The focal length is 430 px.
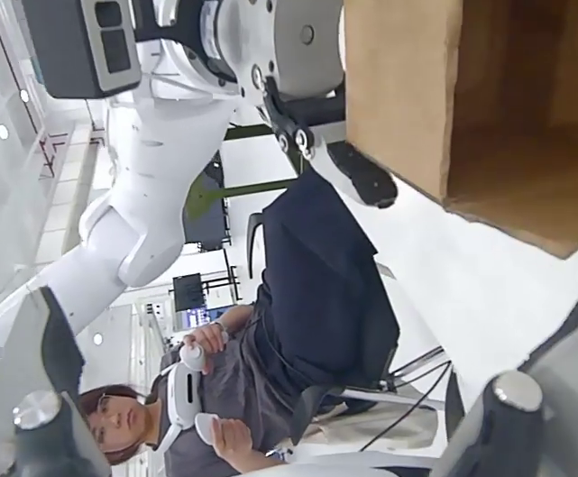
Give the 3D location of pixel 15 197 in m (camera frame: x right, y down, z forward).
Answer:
(-4.067, -0.592, 6.340)

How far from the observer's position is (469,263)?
0.27 meters

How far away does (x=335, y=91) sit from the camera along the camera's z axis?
23.1 centimetres

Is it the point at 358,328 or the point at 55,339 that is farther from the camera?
the point at 358,328

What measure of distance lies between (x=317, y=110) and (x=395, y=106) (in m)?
0.08

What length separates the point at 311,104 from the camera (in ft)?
0.72

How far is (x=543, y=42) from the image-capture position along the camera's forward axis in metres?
0.17

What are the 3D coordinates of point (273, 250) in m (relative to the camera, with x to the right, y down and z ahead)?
(-0.034, 0.025, 0.821)

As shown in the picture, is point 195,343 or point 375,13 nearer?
point 375,13

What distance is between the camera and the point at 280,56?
0.21 m

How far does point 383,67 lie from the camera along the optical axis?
0.14m

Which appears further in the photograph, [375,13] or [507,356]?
[507,356]

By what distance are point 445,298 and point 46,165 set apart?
7.87 meters

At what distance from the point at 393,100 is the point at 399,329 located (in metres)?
0.76

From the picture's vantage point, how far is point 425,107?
125mm

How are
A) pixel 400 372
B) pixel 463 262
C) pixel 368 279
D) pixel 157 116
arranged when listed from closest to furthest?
pixel 463 262
pixel 157 116
pixel 368 279
pixel 400 372

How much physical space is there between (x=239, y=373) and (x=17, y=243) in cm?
632.0

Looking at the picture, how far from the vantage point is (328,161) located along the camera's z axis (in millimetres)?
207

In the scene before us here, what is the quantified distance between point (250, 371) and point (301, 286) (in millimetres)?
308

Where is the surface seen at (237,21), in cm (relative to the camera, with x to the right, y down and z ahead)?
(-2.8, -11.3, 22.8)

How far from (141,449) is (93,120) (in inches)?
284.72

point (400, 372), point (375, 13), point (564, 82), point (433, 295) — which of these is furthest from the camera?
point (400, 372)

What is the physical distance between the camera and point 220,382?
3.329 feet
